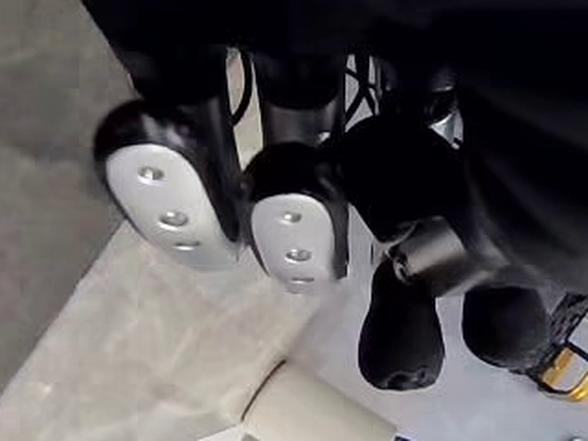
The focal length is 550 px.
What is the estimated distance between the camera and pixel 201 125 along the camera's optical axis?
0.314 feet

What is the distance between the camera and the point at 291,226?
3.95 inches

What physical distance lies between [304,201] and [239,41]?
27 millimetres

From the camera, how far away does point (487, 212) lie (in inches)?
2.83

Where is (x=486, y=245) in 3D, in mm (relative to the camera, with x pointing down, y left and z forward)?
(4, -29, 80)

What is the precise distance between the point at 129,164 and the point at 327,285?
0.152ft

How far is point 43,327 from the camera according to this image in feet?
0.495

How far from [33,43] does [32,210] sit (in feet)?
0.147

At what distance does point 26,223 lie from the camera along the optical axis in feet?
0.518

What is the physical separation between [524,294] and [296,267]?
0.048 m

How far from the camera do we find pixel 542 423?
530 millimetres

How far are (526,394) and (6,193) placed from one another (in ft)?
1.744

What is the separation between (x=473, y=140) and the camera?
0.215 feet

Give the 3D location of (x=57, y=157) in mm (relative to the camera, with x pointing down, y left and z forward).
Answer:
(-15, 60, 161)

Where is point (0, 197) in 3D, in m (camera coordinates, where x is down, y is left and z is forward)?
(-0.004, 0.074, 0.160)

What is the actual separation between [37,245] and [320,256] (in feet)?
0.278

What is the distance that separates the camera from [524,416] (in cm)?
53.5

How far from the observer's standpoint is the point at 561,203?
0.060 meters
